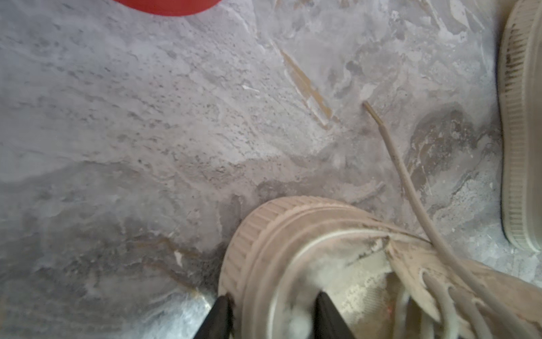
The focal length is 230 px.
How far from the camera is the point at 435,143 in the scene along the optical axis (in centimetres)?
18.9

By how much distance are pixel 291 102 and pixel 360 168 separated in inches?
2.55

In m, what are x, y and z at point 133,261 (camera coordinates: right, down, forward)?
(-0.061, 0.038, 0.100)

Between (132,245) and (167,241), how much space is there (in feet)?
0.047

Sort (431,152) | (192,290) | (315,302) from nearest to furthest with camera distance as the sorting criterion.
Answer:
(315,302) → (192,290) → (431,152)

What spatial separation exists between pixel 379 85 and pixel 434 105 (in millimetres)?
64

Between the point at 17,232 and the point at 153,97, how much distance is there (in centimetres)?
6.9

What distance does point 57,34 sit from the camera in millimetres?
90

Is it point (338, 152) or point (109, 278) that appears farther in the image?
point (338, 152)

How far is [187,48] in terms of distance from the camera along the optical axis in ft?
0.359

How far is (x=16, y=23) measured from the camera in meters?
0.085

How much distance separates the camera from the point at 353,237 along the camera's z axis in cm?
9.5

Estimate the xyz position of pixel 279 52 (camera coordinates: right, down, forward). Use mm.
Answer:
(5, -62, 130)

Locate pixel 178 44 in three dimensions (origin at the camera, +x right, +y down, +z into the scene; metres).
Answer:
(-0.044, -0.055, 0.108)

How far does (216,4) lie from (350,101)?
95mm

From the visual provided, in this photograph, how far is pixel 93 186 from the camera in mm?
94

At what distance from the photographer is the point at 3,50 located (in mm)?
84

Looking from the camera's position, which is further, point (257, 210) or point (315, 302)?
point (257, 210)

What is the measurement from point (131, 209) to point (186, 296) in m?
0.047

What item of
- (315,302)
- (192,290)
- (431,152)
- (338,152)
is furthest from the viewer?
(431,152)

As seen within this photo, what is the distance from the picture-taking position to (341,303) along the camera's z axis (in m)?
0.093

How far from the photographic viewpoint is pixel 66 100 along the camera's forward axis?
91mm

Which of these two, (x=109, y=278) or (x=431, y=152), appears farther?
(x=431, y=152)
